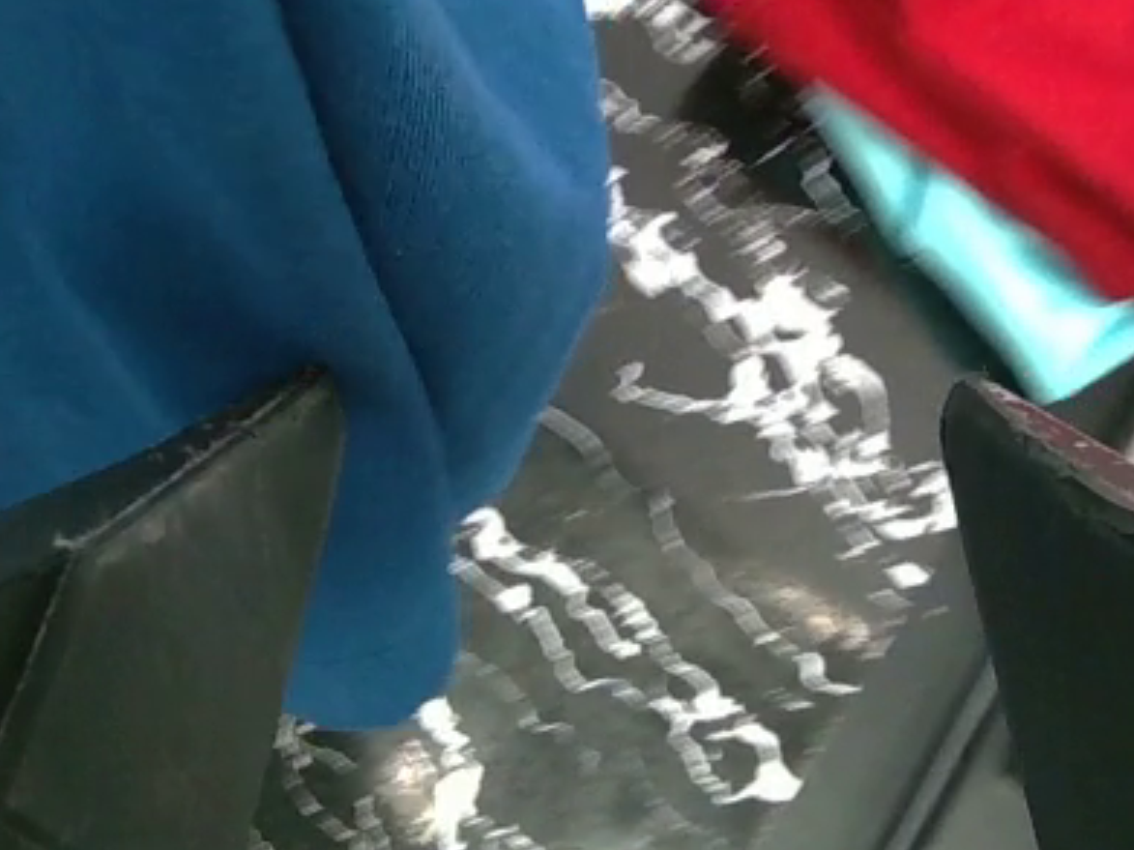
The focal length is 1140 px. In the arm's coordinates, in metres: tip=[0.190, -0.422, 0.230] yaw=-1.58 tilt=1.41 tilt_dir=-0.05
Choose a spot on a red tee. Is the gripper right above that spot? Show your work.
Red tee: pixel (1074, 1)
Where the gripper would land: (448, 701)
Gap right in the image ≈ 0.206 m
Gap up in the image ≈ 0.255 m
Image right, in the arm's axes = (cos(yaw), sin(yaw)) = (cos(-1.58), sin(-1.58)) = (-0.009, -1.000)
Image up, in the arm's axes = (-sin(yaw), cos(yaw)) = (1.000, -0.009)
Move = gap right * image right + gap up * image up = 0.206 * (-0.009, -1.000) + 0.255 * (1.000, -0.009) = (0.253, -0.208) m
Goal = tip + move = (0.190, -0.422) + (0.253, -0.208) = (0.443, -0.630) m
Distance to move = sqrt(0.253^2 + (-0.208)^2) = 0.328 m
Lined up (within 0.02 m)? 0.328 >= 0.02, so no
